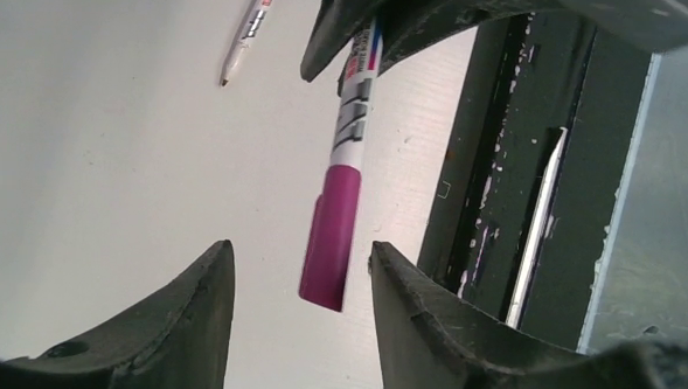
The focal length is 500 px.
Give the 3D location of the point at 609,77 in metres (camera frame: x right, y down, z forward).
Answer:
(0.224, -0.099, 0.439)

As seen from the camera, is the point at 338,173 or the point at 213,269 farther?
the point at 338,173

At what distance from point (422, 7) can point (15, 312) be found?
1.146ft

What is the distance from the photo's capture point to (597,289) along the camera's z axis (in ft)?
1.462

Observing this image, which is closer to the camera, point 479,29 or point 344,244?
point 344,244

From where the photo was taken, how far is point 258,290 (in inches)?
15.06

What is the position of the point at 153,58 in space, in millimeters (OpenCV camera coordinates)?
(-139, -99, 356)

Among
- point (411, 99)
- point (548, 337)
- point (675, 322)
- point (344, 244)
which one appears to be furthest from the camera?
point (675, 322)

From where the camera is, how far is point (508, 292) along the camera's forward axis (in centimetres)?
42.9

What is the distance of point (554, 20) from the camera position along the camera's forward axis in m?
0.428

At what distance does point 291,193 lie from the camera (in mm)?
385

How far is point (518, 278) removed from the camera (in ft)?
1.410

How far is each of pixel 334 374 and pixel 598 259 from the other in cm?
24.6

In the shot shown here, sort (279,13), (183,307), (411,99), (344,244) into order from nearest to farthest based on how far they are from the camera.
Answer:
(183,307)
(344,244)
(279,13)
(411,99)

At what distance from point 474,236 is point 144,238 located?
262 millimetres

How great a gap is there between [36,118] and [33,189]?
5.1cm

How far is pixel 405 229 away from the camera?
409mm

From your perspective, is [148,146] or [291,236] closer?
[148,146]

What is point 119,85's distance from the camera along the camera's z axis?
35.2 centimetres

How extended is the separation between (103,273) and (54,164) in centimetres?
8.7

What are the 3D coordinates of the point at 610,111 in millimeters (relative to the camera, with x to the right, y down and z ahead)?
(225, -71, 441)

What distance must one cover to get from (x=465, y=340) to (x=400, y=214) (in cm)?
32.9

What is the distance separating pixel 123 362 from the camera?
6.2cm
